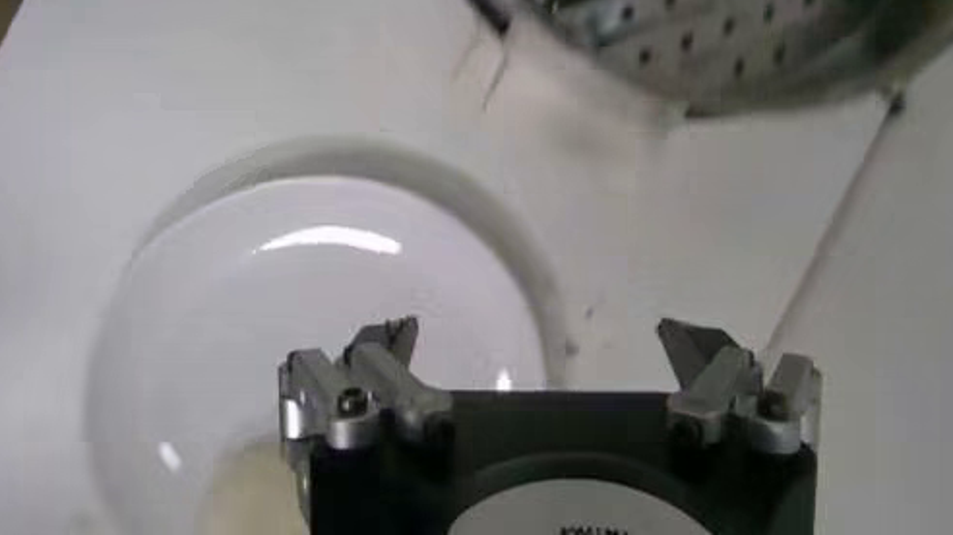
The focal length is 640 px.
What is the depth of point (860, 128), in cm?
50.9
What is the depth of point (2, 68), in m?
0.415
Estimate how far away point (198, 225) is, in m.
0.418
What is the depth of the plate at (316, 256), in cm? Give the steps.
Real size ≈ 29.0 cm
Opposite edges: (87, 414), (488, 248)
Size in the image = √((488 - 87)² + (414 - 248)²) = 434 px
Distance = focal length × real size / size in the image = 640 × 29.0 / 434 = 42.8 cm
